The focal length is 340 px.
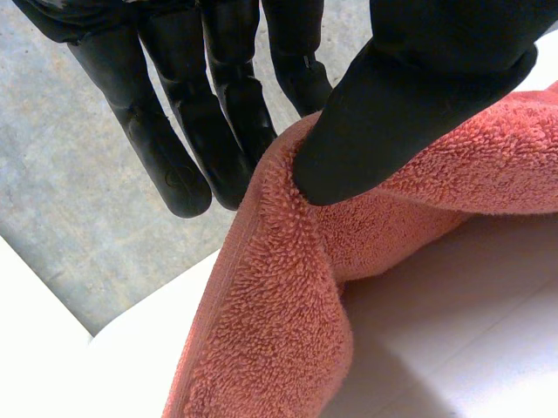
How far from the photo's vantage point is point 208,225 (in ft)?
2.316

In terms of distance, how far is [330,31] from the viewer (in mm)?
695

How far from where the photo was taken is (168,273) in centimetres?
70.3

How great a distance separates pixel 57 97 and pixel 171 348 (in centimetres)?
48.8

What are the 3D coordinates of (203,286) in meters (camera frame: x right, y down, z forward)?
(-0.129, 0.126, 0.579)

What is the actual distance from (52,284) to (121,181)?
24.0 cm

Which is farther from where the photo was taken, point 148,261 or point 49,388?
point 148,261

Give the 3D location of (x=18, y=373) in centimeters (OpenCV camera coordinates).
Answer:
(-36.7, 22.7, 47.7)

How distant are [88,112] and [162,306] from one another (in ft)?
1.236

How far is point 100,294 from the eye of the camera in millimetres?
680

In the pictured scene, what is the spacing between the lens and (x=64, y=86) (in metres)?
0.605

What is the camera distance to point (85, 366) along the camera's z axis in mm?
554

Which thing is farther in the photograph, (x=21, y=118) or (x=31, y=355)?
(x=21, y=118)

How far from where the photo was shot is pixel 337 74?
2.342 ft

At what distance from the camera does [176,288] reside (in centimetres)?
64.5

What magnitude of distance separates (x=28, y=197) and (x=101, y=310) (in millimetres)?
256

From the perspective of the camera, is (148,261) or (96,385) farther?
(148,261)

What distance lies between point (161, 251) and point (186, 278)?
80mm

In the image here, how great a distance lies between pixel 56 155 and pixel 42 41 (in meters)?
0.195

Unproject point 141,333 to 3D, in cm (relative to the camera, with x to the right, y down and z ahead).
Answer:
(-22.0, 19.5, 54.2)

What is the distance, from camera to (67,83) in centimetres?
60.5
